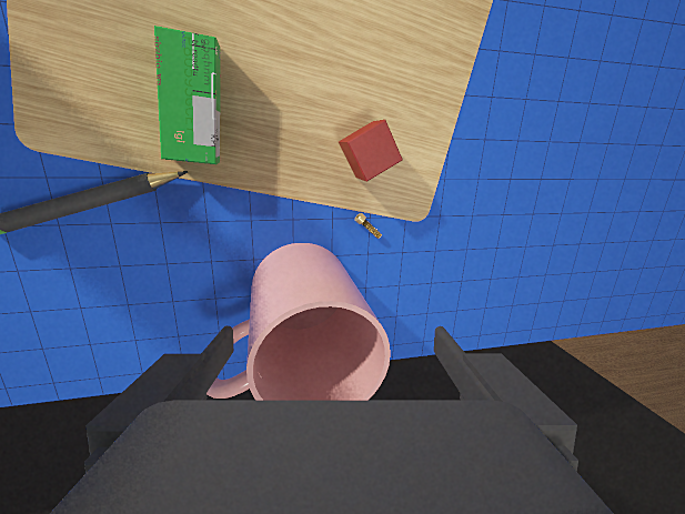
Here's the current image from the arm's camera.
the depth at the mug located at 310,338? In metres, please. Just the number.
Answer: 0.255
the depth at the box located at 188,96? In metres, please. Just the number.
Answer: 0.181
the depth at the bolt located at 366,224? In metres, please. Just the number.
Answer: 0.248
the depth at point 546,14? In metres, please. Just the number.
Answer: 0.234
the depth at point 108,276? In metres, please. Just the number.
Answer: 0.224
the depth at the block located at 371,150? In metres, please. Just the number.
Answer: 0.208
